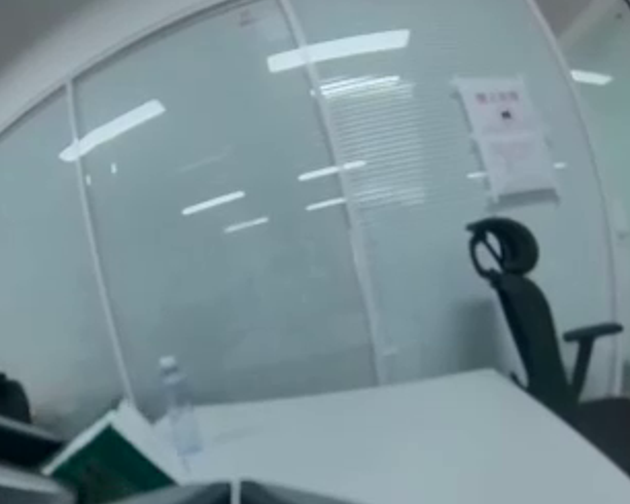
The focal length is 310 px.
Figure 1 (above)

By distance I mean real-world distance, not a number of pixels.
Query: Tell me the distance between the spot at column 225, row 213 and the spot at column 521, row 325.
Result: About 1043 mm.
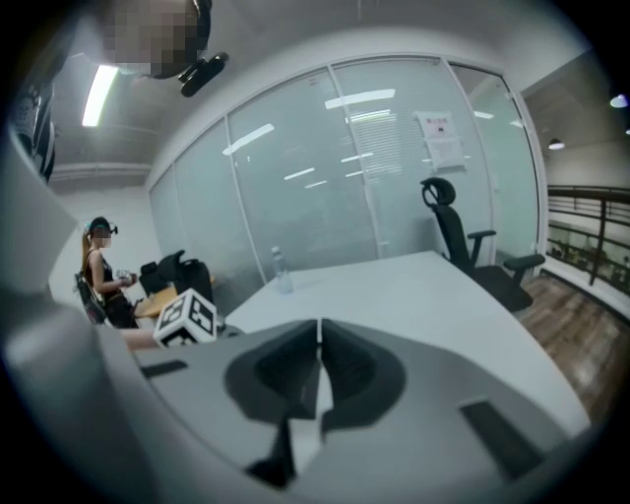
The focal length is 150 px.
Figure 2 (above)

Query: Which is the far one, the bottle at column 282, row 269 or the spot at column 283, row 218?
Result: The spot at column 283, row 218.
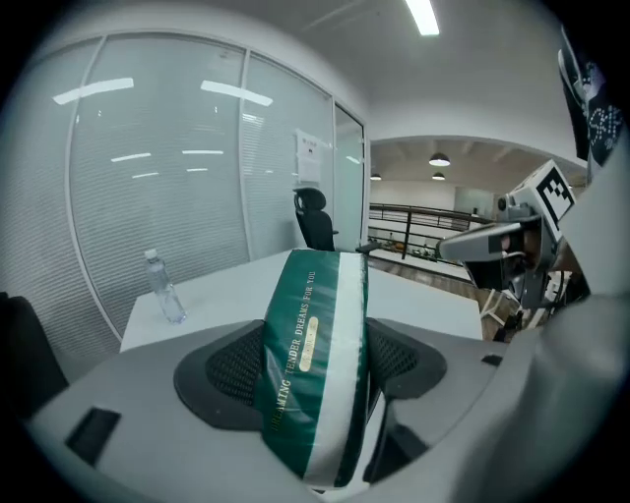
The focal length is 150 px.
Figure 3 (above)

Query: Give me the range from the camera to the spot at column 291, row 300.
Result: About 94 mm.
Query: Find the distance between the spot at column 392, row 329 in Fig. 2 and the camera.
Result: About 338 mm.
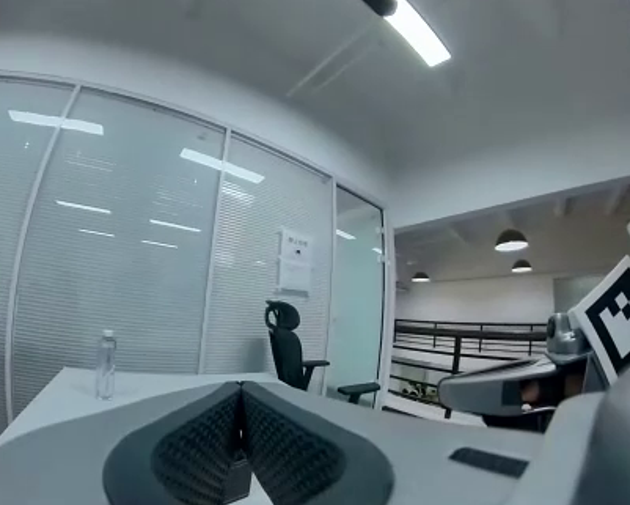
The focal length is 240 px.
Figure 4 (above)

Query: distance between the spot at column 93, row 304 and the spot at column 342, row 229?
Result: About 2064 mm.
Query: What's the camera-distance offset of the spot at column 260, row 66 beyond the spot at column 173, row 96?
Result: About 624 mm.
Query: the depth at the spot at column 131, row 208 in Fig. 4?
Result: About 1033 mm.
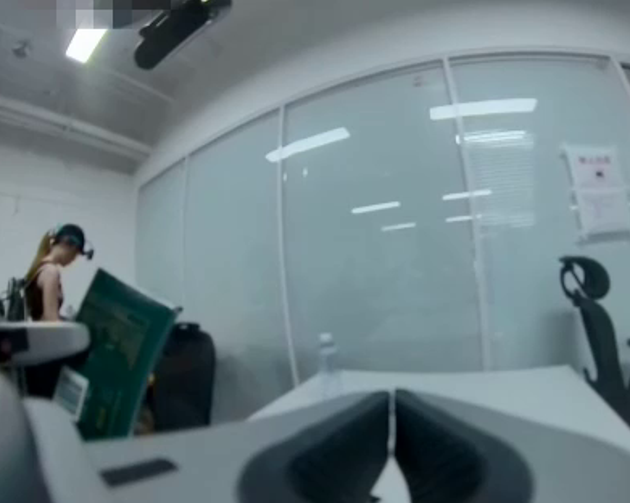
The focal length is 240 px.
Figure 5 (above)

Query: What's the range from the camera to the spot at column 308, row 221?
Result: About 1424 mm.
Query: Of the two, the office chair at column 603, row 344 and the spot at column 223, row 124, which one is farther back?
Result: The spot at column 223, row 124.
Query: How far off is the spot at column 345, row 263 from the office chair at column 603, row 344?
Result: About 1152 mm.
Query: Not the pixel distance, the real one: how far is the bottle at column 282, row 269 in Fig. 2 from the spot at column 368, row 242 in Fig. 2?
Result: About 699 mm.
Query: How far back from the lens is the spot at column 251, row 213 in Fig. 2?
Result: About 1254 mm.
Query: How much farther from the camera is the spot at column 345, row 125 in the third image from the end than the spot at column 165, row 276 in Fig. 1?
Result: 451 mm.
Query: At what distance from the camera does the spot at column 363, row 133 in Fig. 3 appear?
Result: About 1937 mm.
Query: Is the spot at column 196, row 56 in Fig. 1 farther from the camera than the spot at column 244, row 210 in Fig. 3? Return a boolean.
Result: True
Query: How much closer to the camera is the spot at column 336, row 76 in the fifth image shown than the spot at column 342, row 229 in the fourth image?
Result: 837 mm.
